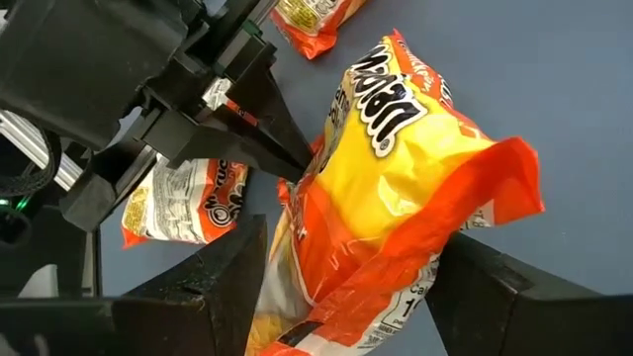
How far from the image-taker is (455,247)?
7.9 centimetres

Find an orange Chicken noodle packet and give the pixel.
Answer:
(396,168)

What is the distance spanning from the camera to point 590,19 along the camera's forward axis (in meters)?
0.128

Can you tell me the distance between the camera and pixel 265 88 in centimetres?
15.1

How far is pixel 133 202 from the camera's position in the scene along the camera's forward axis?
9.29 inches

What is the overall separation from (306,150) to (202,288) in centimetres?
11.9

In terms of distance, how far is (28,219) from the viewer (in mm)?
461

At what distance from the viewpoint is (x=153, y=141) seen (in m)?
0.137

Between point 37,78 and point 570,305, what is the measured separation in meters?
0.126

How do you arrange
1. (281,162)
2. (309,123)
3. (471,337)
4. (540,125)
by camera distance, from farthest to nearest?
1. (309,123)
2. (281,162)
3. (540,125)
4. (471,337)

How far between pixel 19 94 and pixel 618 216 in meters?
0.187

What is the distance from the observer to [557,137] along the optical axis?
12.4cm

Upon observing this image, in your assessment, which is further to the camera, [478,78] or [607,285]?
[478,78]

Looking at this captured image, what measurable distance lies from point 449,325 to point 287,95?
0.567 ft

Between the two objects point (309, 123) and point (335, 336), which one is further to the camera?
point (309, 123)

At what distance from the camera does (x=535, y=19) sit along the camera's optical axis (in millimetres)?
139

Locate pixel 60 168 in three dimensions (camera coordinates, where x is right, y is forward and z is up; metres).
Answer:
(-0.276, 0.346, 0.008)

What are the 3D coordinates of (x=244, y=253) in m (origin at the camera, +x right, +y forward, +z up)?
(-0.018, 0.081, -0.019)
